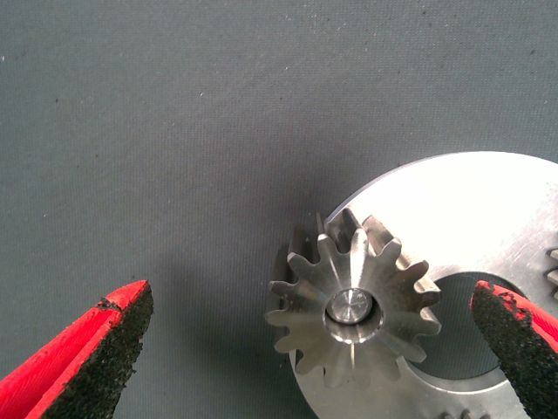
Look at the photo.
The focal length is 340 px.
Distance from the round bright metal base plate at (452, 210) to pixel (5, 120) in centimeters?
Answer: 17.2 cm
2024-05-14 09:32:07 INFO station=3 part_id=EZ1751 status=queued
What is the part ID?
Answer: The part ID is EZ1751.
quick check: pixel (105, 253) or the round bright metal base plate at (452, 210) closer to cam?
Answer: Going with the round bright metal base plate at (452, 210).
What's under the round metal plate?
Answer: A dark grey, finely textured surface is under the plate.
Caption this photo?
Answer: Red gripper fingers with black pads reach toward a metal gear assembly on a dark grey surface.
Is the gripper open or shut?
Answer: The gripper is open, with its two fingers wide apart.
